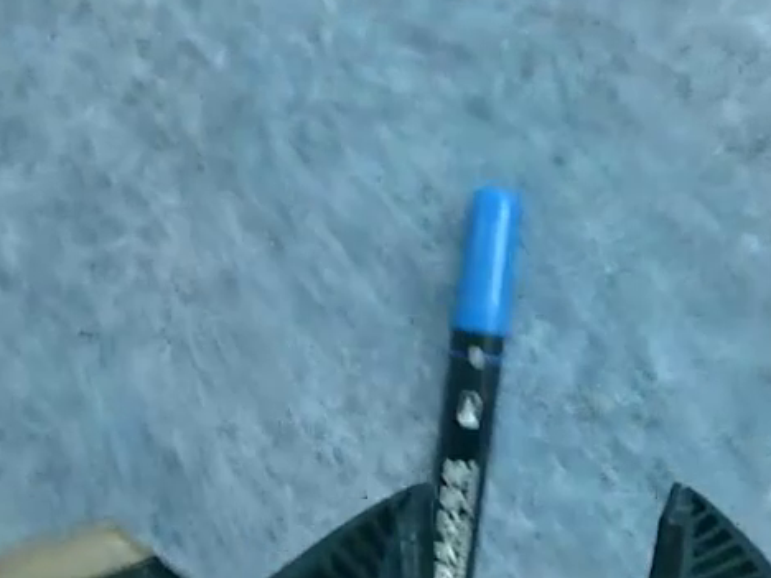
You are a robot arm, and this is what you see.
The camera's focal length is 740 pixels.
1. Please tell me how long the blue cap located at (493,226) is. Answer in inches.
1.1 in
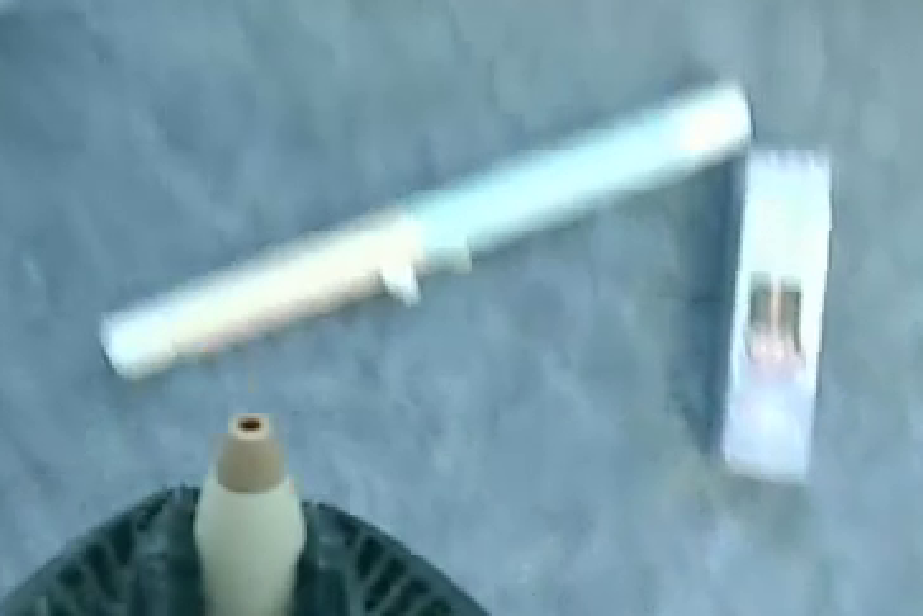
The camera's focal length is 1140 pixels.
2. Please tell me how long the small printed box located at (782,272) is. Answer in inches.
2.5 in
